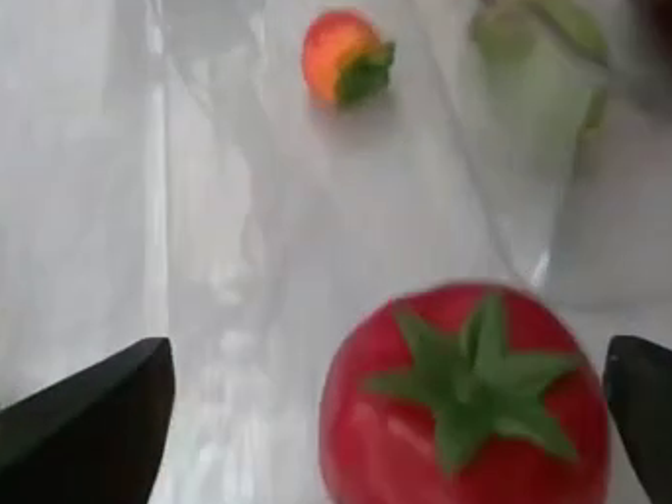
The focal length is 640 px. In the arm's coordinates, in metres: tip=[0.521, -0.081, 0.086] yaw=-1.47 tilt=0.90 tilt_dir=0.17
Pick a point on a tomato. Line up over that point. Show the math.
Tomato: pixel (469, 430)
Going straight down, the gripper lands at: (391, 396)
Offset right in the image ~ 0.013 m
Offset up in the image ~ -0.007 m
Image right, in the arm's axes = (cos(yaw), sin(yaw)) = (cos(-1.47), sin(-1.47)) = (0.101, -0.995)
Image up, in the arm's axes = (-sin(yaw), cos(yaw)) = (0.995, 0.101)
Move = offset right * image right + offset up * image up = 0.013 * (0.101, -0.995) + (-0.007) * (0.995, 0.101) = (-0.006, -0.014) m
New position = tip + move = (0.521, -0.081) + (-0.006, -0.014) = (0.515, -0.095) m
Distance to move = sqrt((-0.006)**2 + (-0.014)**2) = 0.015 m
Lined up before the move (within 0.02 m)? 0.015 < 0.02, so yes
